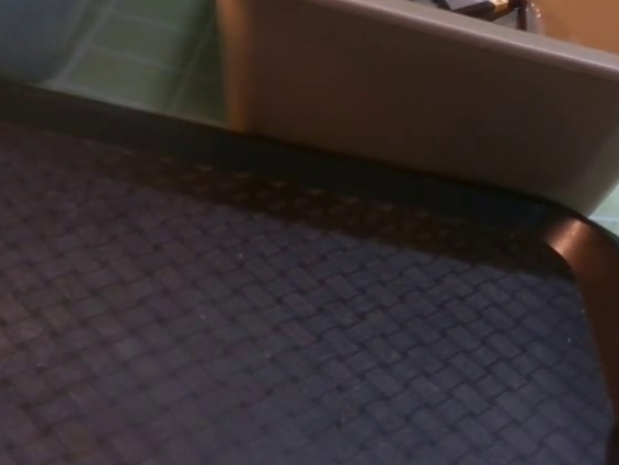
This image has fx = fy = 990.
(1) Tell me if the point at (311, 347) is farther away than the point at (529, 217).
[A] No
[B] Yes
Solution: [A] No
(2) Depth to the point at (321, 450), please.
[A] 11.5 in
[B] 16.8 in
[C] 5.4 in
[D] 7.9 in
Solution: [A] 11.5 in
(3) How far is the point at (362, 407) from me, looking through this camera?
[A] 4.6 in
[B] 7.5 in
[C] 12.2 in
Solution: [C] 12.2 in
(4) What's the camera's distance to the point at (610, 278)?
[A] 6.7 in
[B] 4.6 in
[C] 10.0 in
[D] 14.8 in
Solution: [D] 14.8 in
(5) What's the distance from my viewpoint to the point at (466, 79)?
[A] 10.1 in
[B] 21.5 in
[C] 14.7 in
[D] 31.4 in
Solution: [C] 14.7 in
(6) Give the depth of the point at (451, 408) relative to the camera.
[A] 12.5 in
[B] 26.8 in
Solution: [A] 12.5 in
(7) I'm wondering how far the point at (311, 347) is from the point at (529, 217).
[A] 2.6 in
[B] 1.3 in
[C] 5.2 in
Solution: [C] 5.2 in
